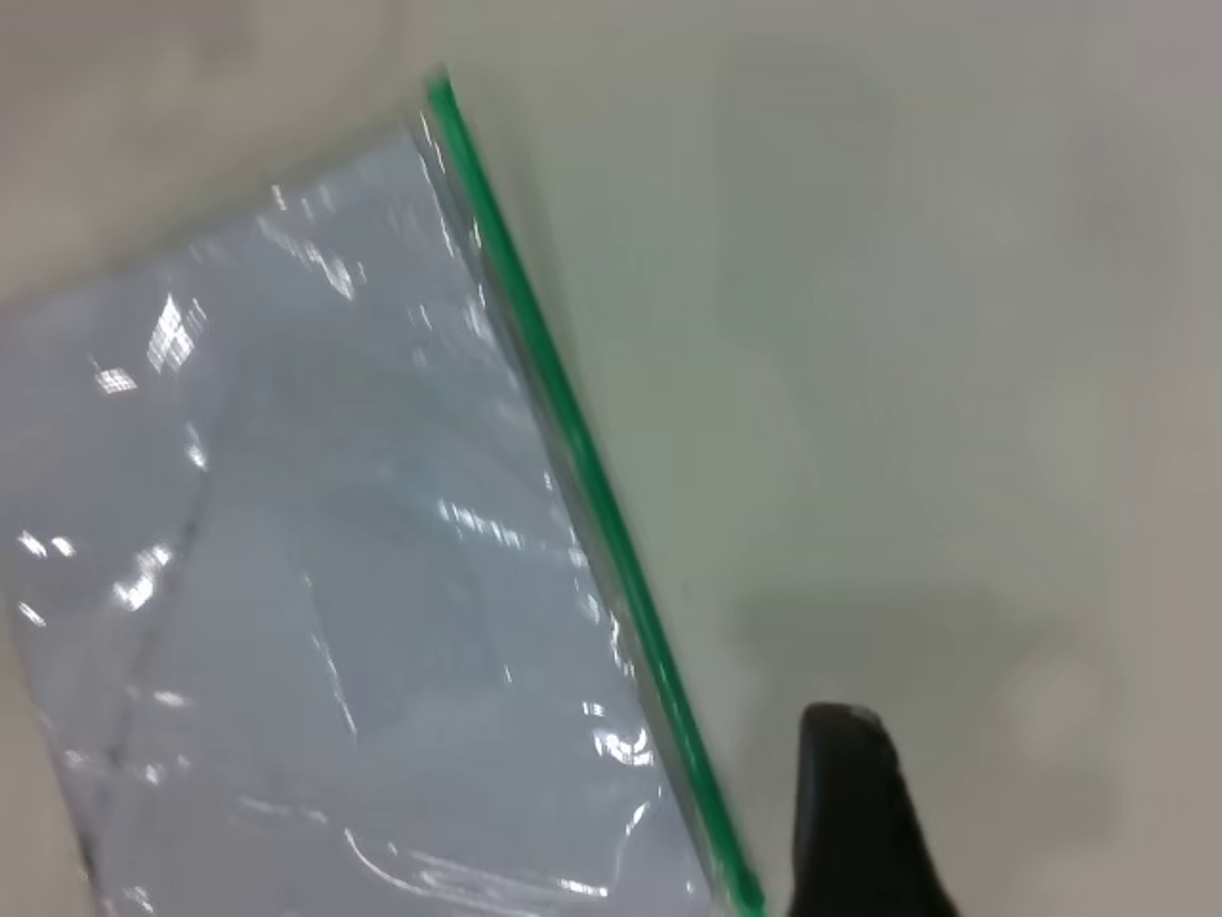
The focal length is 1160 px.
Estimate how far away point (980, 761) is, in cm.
42.5
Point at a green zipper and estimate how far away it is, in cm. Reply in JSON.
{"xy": [575, 459], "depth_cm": 44.6}
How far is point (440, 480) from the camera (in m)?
0.449
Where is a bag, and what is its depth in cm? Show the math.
Pixel: (346, 574)
Edges: (37, 705), (612, 491)
Size in the image = √((612 - 37)² + (705 - 491)²) = 614 px
Actual size ≈ 23.6 cm
Depth = focal length · actual size / size in the image = 1160 · 23.6 / 614 = 44.6 cm
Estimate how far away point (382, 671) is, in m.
0.443
